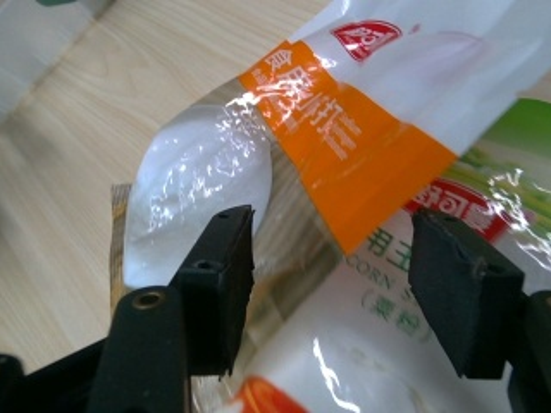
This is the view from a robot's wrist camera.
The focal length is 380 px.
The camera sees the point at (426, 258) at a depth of 9.0 centimetres.
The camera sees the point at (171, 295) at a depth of 7.0 centimetres.
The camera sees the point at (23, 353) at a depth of 21.9 centimetres.
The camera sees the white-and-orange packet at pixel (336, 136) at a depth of 13.1 centimetres.
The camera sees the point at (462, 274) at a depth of 7.3 centimetres.
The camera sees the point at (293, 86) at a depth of 17.3 centimetres.
